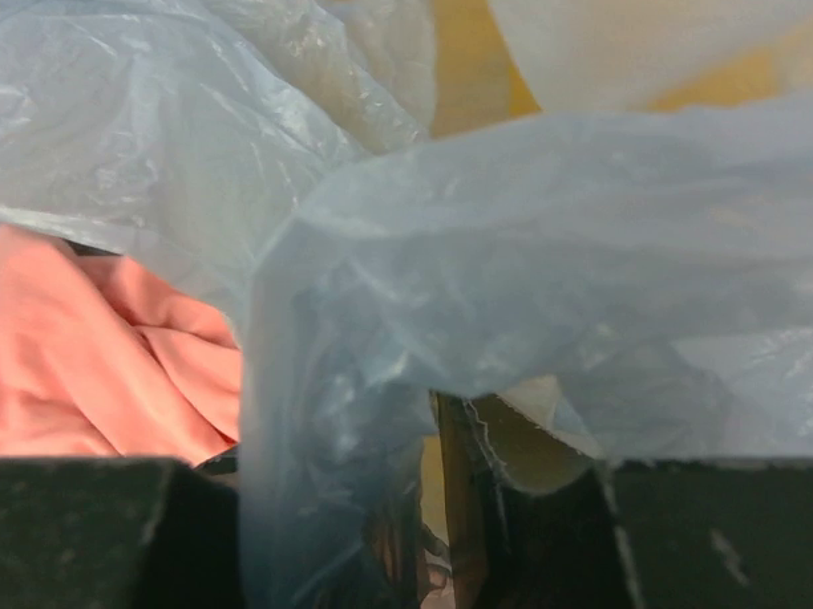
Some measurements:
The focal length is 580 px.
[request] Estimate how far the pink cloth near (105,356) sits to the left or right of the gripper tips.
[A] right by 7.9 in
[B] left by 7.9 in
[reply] B
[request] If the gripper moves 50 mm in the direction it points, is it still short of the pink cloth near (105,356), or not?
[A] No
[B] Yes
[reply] B
